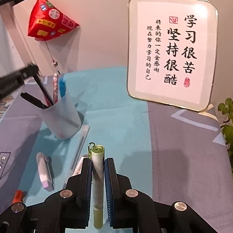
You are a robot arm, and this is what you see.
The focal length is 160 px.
straight-line distance the framed calligraphy board near (171, 54) to the cup near (62, 115) ... 251 mm.
depth at the spot at pixel (53, 31) ... 497 mm.
farthest of the green pen near (97, 177) and the cup near (62, 115) ... The cup.
